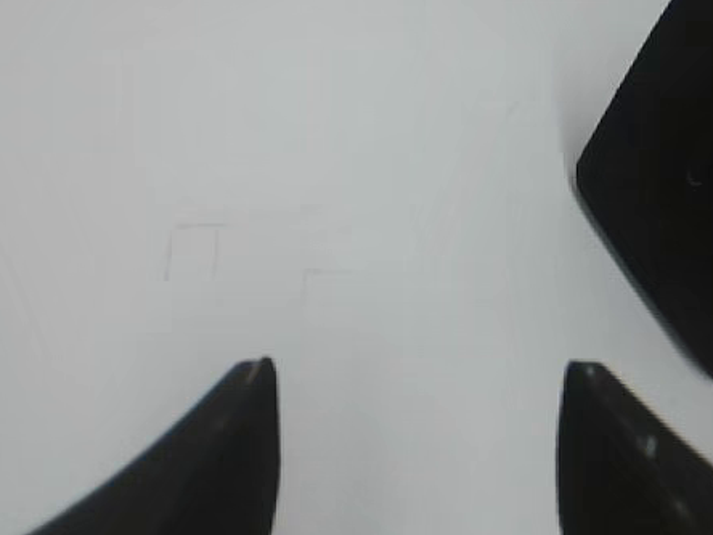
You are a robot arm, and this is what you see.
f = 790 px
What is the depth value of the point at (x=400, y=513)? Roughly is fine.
Roughly 36 centimetres.

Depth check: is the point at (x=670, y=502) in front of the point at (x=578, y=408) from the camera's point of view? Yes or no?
Yes.

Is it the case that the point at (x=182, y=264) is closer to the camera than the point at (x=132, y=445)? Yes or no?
No.

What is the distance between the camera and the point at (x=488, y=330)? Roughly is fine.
Roughly 42 centimetres.

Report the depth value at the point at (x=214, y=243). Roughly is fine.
Roughly 46 centimetres.

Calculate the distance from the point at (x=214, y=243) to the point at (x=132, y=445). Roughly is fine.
Roughly 13 centimetres.

